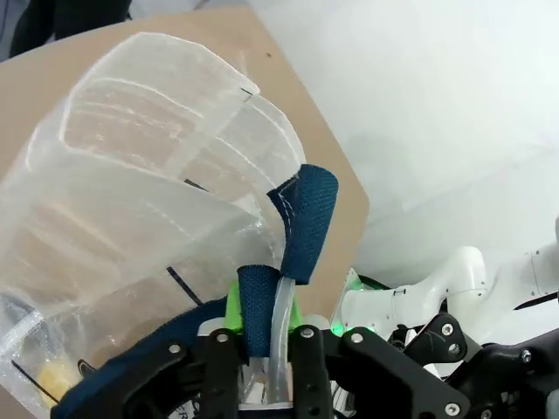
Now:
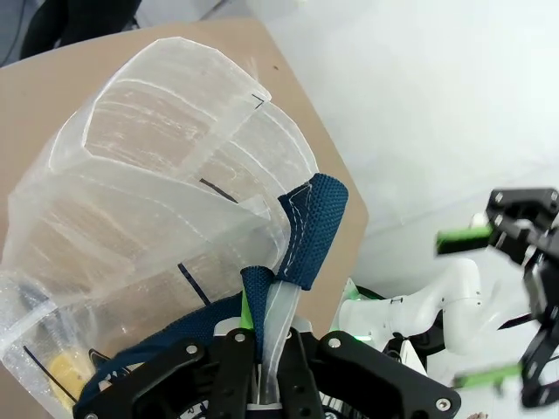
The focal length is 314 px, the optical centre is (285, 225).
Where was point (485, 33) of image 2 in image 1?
[484, 16]
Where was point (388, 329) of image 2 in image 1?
[391, 320]
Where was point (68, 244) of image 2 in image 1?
[52, 252]
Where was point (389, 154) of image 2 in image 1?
[389, 140]
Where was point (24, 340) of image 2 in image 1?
[12, 353]
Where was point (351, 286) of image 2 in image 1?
[353, 276]
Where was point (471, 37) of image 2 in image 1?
[470, 20]
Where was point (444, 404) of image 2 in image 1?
on the gripper
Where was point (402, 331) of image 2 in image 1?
[405, 322]
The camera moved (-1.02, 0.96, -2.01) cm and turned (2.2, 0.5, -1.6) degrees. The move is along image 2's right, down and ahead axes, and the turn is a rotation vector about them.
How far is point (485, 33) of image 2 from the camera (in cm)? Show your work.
Match in image 1: (484, 16)
Lens distortion: too large to triangulate
Depth by eye ≈ 83.2 cm
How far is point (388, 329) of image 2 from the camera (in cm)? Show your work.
Match in image 1: (391, 320)
Lens distortion: too large to triangulate
Depth by eye ≈ 73.5 cm
